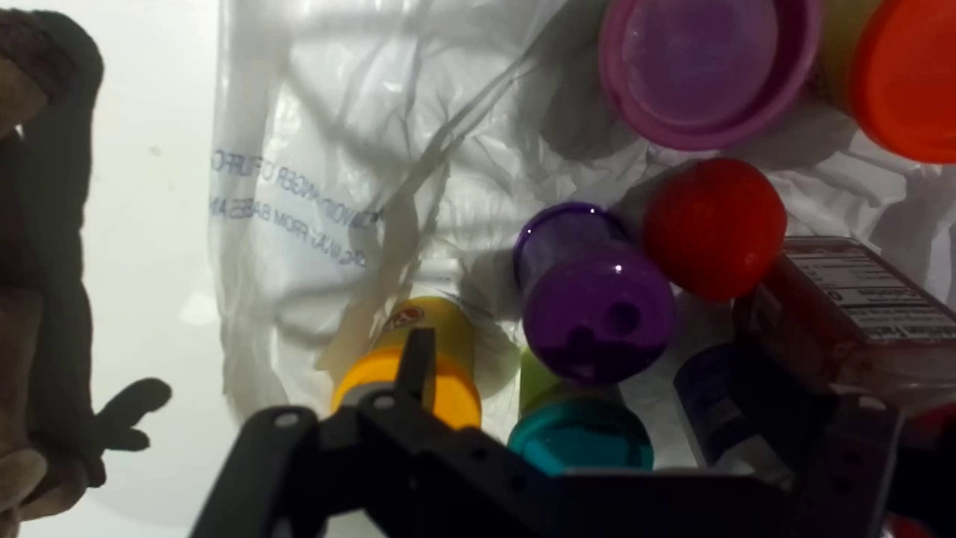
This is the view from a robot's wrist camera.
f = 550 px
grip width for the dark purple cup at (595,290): 4.2 cm
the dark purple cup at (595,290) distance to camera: 15.4 cm
